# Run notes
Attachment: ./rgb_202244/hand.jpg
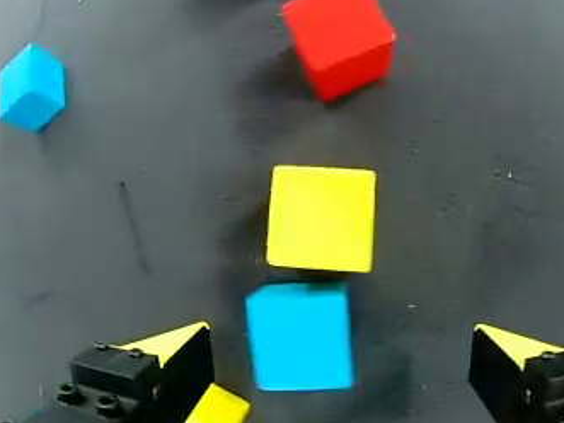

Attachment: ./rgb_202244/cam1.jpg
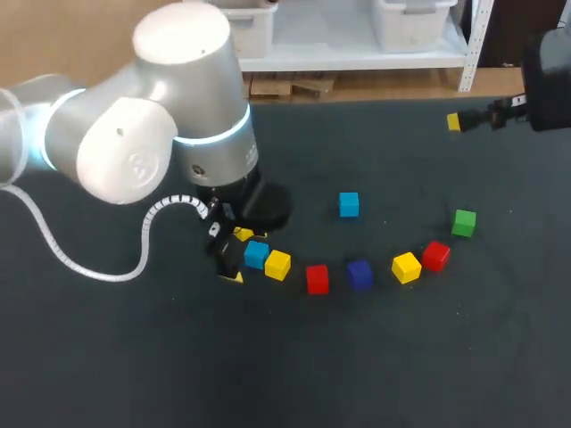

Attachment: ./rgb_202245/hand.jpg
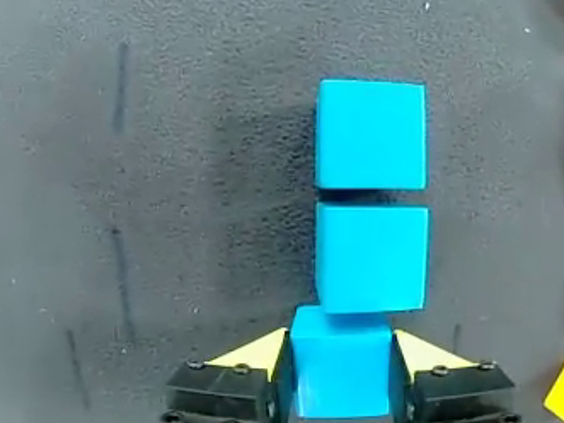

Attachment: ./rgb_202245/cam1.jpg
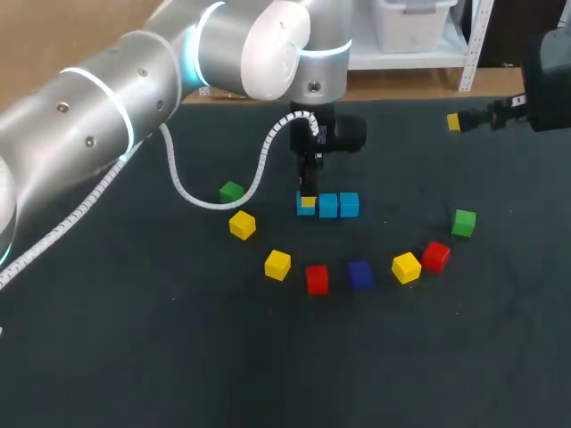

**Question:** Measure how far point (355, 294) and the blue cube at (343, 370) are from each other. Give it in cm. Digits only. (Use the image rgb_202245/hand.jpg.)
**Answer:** 2.4

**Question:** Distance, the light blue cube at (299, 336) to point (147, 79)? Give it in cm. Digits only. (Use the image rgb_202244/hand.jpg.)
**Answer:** 13.0

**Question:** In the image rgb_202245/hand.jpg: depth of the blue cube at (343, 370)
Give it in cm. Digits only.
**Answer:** 9.8

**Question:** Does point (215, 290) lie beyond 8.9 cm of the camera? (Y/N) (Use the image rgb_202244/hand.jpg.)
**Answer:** Y

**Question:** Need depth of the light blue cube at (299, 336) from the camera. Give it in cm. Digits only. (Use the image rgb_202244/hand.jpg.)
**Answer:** 10.2

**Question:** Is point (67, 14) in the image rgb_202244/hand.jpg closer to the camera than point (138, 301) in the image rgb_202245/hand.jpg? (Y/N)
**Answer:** N

